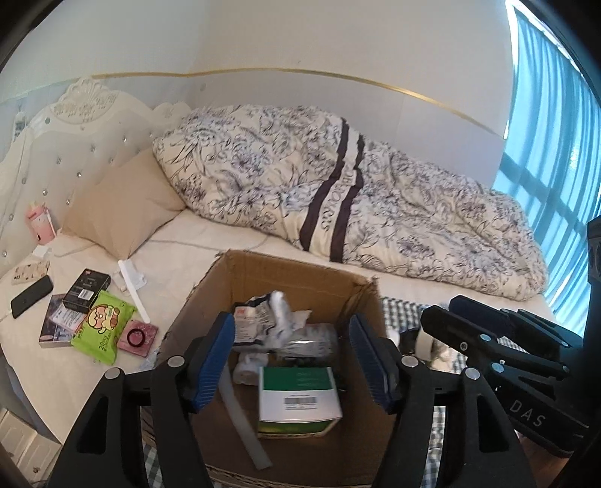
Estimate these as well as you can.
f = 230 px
Estimate the camera's range to the green-and-white carton @ 299,394. Report lengths in mm. A rough figure will do.
227 millimeters
Work out how far the point at 439,139 is from the floral duvet @ 376,203. Report lengths in mm. A rough figure will do.
733 millimeters
How far is the floral duvet @ 376,203 from where the picture was taken in mm? A rough figure will do.
748 millimeters
If I'm looking through this camera, how far away is the point at 274,430 in mm? A rough figure will do.
212 millimeters
Which is closest to the camera between the point at 166,286 and the grey strip @ 240,417?
the grey strip @ 240,417
How far away does the cardboard box @ 297,274 sit from the point where this was shot in mm? A rough figure will do.
324 millimeters
Compute the norm of the vector from the point at 333,230 to the cardboard box @ 297,274. Report lengths in mm. A rough figure will do.
310 millimeters
Which has the larger depth value, the point at 231,207 or the point at 196,315?
the point at 231,207
